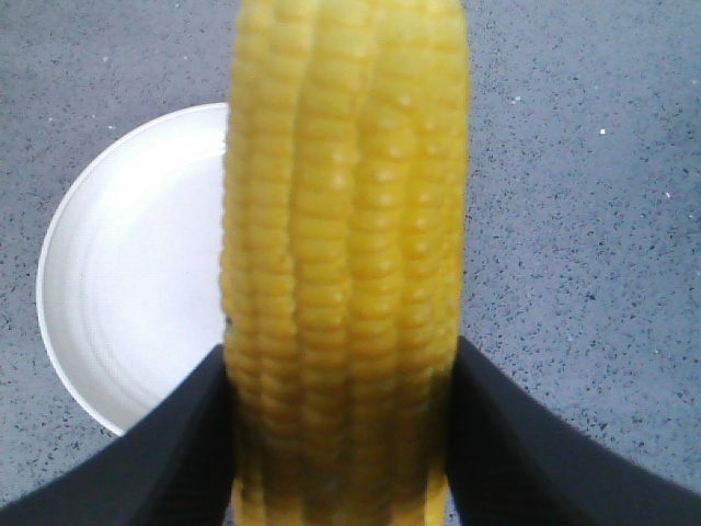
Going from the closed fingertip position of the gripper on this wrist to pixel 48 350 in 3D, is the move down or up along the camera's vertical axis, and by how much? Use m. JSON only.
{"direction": "down", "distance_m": 0.025}

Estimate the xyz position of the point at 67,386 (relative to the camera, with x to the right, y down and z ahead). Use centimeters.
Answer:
(-13.3, 7.2, 26.8)

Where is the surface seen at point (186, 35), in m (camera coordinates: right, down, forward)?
(-0.106, -0.144, 0.381)

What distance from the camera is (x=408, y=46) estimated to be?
86mm

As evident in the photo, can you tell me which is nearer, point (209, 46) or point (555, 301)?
point (555, 301)

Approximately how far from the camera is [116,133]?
352mm

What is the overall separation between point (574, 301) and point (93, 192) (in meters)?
0.28

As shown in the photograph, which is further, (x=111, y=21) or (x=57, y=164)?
(x=111, y=21)

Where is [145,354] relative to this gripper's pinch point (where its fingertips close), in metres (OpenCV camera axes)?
(-0.105, 0.032, 0.175)

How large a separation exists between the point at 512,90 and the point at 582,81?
4.9cm

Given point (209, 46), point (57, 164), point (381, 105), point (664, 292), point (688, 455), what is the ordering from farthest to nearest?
1. point (209, 46)
2. point (57, 164)
3. point (664, 292)
4. point (688, 455)
5. point (381, 105)

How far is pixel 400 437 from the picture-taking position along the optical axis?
3.86 inches

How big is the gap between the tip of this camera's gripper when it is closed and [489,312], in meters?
0.21

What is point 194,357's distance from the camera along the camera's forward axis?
0.30m

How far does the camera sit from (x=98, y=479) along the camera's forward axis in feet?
0.23

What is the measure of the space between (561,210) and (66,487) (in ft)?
1.05

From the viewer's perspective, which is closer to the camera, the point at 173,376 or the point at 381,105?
the point at 381,105

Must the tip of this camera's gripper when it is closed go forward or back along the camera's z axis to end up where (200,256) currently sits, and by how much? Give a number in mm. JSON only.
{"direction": "forward", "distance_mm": 197}

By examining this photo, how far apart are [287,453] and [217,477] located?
0.03 metres

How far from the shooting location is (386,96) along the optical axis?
85mm

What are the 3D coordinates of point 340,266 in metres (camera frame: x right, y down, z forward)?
(0.000, 0.004, 0.089)

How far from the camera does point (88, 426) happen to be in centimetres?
28.9

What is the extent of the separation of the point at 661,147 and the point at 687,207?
1.69 inches

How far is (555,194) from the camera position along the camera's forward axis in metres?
0.34

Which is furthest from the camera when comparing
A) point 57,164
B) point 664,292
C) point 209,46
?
point 209,46

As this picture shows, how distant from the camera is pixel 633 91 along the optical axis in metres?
0.37

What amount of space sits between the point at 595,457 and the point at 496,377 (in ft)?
0.08
